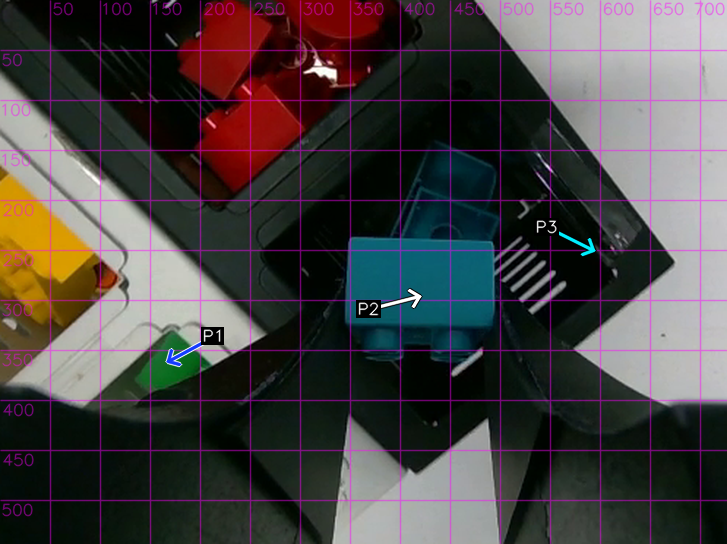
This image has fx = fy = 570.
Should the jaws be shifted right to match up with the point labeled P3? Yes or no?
Yes.
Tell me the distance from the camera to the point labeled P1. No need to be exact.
17cm.
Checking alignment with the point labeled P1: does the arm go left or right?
Left.
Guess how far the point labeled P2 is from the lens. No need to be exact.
13cm.
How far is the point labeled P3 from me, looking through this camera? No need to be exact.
18cm.
